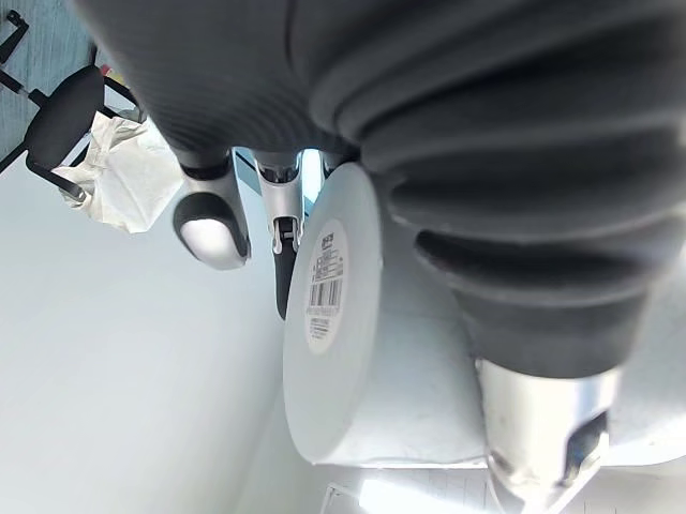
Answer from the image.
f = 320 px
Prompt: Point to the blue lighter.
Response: The camera can't see the blue lighter from here.

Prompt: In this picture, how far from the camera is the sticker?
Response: Approx. 3.6 inches

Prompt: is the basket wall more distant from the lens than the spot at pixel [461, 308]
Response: I don't see any basket wall in this image.

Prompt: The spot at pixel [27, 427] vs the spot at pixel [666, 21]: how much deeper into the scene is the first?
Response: Approx. 44.1 inches

